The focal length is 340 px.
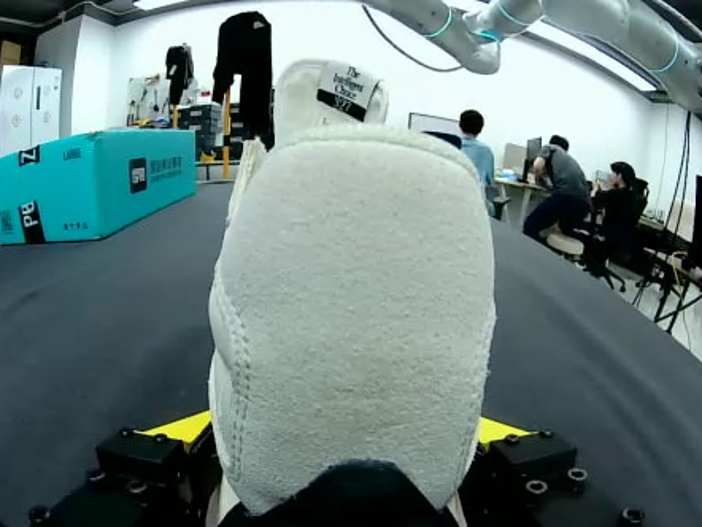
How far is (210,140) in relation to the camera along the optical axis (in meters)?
2.65

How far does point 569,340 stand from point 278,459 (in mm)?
252

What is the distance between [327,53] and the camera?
9.260 ft

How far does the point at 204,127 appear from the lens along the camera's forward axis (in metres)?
2.58

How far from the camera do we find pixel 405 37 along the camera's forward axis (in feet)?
9.18

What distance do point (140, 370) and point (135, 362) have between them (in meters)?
0.01

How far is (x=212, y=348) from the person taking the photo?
7.41 inches

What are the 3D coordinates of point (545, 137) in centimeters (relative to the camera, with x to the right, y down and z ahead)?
(222.7, -147.9, 318.9)

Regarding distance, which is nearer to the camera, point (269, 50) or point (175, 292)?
point (175, 292)

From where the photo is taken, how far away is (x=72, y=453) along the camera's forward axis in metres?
0.09

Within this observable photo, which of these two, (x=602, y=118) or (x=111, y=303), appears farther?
(x=602, y=118)

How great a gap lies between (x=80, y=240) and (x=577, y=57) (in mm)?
4739

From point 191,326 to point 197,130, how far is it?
2923 millimetres

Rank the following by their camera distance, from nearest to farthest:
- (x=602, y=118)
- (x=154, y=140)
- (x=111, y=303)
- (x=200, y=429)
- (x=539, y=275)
(x=200, y=429) → (x=111, y=303) → (x=539, y=275) → (x=154, y=140) → (x=602, y=118)

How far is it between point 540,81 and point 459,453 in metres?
4.20

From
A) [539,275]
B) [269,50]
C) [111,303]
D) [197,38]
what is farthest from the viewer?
[197,38]

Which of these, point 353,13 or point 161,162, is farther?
point 353,13

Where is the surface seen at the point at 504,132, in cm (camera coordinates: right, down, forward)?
(165.8, -143.8, 317.5)

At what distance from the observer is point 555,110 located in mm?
3076

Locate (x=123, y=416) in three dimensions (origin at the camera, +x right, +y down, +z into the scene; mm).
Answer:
(-111, 73, 123)

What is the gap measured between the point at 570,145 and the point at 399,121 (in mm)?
2153

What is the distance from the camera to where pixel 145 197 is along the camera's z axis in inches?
19.72

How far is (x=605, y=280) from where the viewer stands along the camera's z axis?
264.7 centimetres
